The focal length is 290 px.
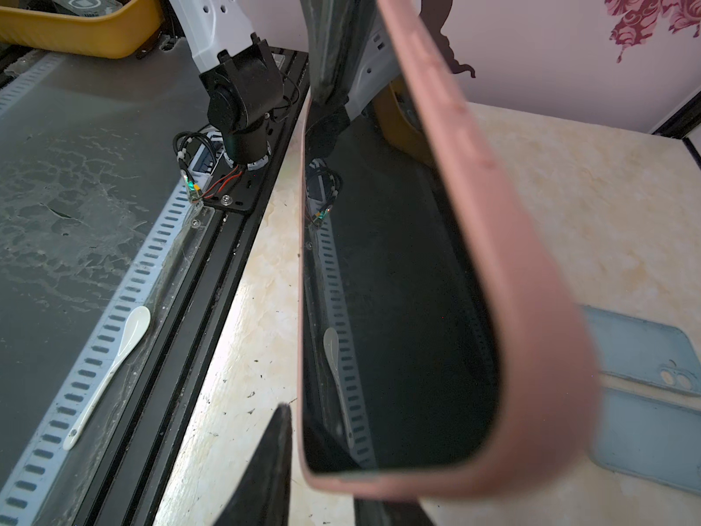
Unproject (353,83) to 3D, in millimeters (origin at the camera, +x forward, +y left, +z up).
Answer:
(102, -1, 59)

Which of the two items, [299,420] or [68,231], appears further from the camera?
[68,231]

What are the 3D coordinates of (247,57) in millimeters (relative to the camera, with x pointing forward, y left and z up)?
(299, 112, 208)

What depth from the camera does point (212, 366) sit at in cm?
30.1

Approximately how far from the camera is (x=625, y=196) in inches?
20.17

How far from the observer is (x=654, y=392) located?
365mm

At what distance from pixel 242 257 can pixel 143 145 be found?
0.25 m

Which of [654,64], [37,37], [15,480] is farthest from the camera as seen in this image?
[654,64]

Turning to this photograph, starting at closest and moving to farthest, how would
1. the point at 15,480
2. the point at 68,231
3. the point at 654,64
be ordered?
the point at 15,480
the point at 68,231
the point at 654,64

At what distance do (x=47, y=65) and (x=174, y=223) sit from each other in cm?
45.4

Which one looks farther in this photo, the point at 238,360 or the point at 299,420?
the point at 238,360

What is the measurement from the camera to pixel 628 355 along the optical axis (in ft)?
1.24

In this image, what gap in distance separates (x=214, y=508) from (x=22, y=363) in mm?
236

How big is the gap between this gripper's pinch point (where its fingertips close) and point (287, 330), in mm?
241

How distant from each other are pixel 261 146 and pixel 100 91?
0.34m

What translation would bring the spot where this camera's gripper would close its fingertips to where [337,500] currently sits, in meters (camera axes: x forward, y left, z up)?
(0.174, 0.002, -0.150)

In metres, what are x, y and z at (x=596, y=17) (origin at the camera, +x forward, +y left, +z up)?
(0.523, -0.409, 0.385)

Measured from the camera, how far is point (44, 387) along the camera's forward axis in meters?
0.26

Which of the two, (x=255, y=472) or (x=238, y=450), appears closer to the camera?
(x=255, y=472)

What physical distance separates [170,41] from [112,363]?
60.5cm

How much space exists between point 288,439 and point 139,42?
0.73 meters

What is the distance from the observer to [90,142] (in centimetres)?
40.6

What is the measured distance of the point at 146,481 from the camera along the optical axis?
25.4cm

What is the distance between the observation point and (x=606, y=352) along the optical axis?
37.6cm

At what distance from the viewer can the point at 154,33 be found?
54.4cm

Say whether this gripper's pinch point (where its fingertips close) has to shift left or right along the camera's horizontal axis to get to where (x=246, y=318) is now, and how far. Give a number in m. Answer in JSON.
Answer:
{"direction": "left", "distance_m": 0.109}

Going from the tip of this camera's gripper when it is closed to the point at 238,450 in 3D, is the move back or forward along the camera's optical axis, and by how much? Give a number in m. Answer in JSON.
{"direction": "forward", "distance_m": 0.177}
